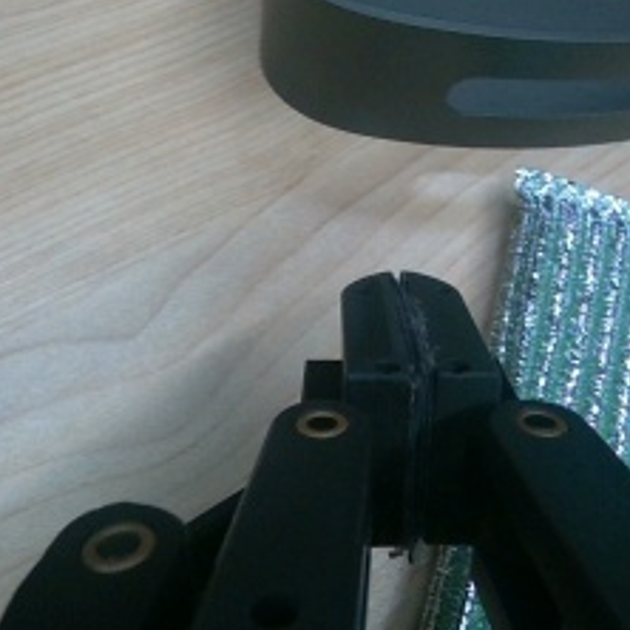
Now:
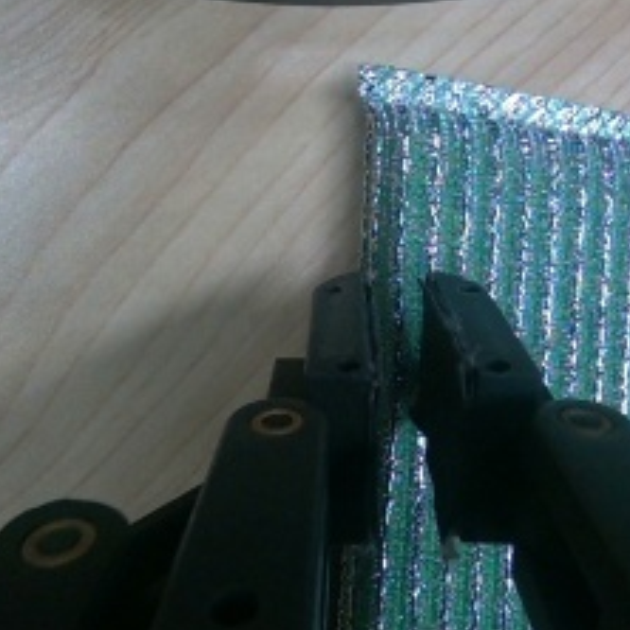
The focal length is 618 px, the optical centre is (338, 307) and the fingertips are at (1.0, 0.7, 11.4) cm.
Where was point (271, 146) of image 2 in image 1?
[423, 237]
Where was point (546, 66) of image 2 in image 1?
out of view
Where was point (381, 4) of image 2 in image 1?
[511, 148]
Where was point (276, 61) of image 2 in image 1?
[432, 180]
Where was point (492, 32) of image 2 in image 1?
[601, 171]
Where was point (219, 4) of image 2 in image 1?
[392, 143]
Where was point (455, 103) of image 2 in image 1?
[591, 202]
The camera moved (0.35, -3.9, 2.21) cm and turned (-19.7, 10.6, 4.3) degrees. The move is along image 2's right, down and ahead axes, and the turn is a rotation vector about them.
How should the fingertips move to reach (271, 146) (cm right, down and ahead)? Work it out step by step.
Same point in image 1: (423, 237)
Lens distortion: small
Without the rotation = (423, 237) rotated by (19.7, -10.6, -4.3) degrees = (295, 2)
Parallax in y = 2 - 146 = -144 px
Pixels from centre = 2 - 307 = -305 px
Depth = (focal length * move down - pixels from centre * move ahead) / parallax = (618 * (-3.9) - (-305) * 2.21) / (-144) = (-2410.2 - (-674.05)) / (-144) = -1736.15 / (-144) = 12.1 cm
Right of the camera = (x - centre x) * depth / focal length = (271 - 338) * 12.1 / 618 = -1.3 cm
Down from the camera = (y - centre y) * depth / focal length = (146 - 307) * 12.1 / 618 = -3.2 cm
From the fingertips = (right, down, depth) - fingertips = (-1.3, -3.2, 12.1) - (1.0, 0.7, 11.4) = (-2.3, -3.9, 0.7) cm
Between the fingers? no
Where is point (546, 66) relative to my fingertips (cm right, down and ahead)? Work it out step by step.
Same point in image 1: out of view, so can't triangulate
Estimated depth ~ 13.8 cm
Right of the camera = (x - centre x) * depth / focal length = (546 - 338) * 13.8 / 618 = 4.6 cm
Down from the camera = (y - centre y) * depth / focal length = (66 - 307) * 13.8 / 618 = -5.4 cm
From the fingertips = (right, down, depth) - fingertips = (4.6, -5.4, 13.8) - (1.0, 0.7, 11.4) = (3.6, -6.1, 2.4) cm
Between the fingers? no
